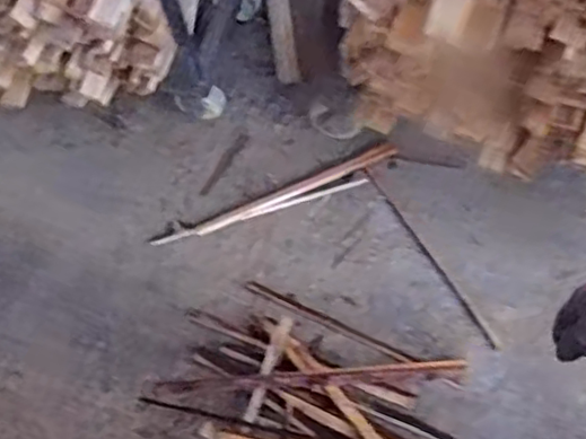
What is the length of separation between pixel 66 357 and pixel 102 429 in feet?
0.618

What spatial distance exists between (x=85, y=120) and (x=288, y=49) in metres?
0.513

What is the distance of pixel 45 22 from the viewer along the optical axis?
1317 mm

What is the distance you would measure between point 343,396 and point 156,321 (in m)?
0.428

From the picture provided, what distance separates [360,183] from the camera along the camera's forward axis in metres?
1.592

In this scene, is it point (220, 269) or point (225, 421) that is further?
point (220, 269)

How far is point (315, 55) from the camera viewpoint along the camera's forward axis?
6.067 ft

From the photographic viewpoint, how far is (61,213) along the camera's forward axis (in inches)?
63.30

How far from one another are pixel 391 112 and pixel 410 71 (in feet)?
0.357

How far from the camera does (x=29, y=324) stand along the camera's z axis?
1563 millimetres

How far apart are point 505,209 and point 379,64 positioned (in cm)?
47.7

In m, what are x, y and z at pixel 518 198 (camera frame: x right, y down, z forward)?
(0.493, -0.047, 1.533)

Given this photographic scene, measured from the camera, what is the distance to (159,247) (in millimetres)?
1586

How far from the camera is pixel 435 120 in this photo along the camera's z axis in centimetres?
135.1

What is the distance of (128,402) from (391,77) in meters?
0.812

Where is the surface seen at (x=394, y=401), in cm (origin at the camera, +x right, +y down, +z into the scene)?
(20.3, 36.2, 139.6)

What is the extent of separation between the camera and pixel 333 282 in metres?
1.510

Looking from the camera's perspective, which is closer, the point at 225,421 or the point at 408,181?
the point at 225,421

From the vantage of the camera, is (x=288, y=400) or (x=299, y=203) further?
(x=299, y=203)

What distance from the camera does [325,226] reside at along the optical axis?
1565 millimetres

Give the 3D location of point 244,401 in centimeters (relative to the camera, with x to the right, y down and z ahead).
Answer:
(-9.4, 35.8, 140.6)
